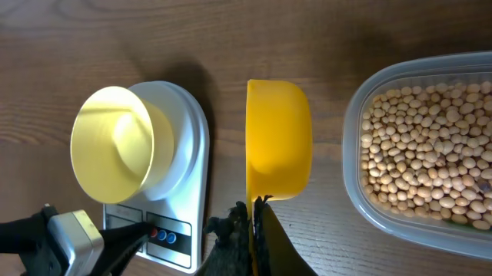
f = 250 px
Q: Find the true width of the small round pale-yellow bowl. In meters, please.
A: 0.118 m.
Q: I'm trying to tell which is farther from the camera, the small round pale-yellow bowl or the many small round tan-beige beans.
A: The small round pale-yellow bowl.
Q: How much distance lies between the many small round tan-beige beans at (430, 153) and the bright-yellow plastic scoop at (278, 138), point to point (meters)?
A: 0.132 m.
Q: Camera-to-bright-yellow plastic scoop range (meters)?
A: 0.101 m.
